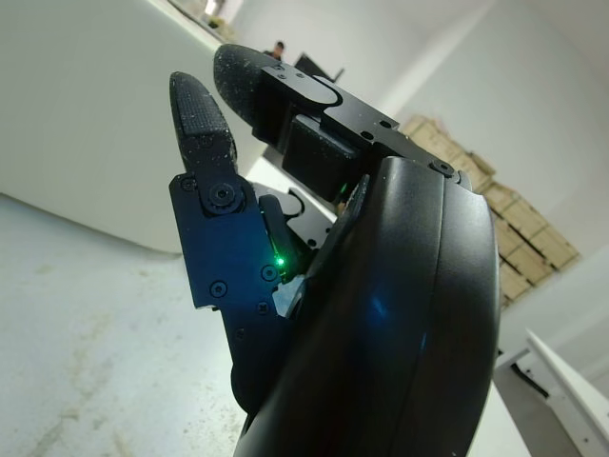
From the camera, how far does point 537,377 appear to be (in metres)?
2.69

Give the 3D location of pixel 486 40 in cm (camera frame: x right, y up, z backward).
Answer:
(191.5, 182.3, -280.2)

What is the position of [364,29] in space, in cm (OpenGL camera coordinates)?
(79.3, 218.9, -320.3)

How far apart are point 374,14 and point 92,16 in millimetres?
3848

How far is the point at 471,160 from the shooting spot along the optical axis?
281.5 centimetres

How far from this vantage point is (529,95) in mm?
2795

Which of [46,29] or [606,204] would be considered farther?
[606,204]

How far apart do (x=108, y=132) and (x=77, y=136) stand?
0.81 inches

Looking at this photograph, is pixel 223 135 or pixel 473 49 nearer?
pixel 223 135

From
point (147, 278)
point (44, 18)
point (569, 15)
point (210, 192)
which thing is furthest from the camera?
point (569, 15)

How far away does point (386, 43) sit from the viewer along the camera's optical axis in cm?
319.7

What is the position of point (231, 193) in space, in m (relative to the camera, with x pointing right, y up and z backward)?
(-0.017, 0.008, -0.077)

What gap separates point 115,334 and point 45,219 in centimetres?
11.3

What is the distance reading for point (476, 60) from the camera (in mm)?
2852

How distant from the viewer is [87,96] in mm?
188

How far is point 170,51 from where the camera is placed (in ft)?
0.59

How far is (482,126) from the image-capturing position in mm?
2916

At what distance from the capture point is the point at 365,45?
324.1cm

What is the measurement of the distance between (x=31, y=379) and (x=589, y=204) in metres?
3.96

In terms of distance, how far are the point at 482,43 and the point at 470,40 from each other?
123 mm

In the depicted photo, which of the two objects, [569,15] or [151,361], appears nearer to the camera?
[151,361]

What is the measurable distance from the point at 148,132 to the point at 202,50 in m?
0.07

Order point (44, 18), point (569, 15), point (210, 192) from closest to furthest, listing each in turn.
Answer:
1. point (210, 192)
2. point (44, 18)
3. point (569, 15)
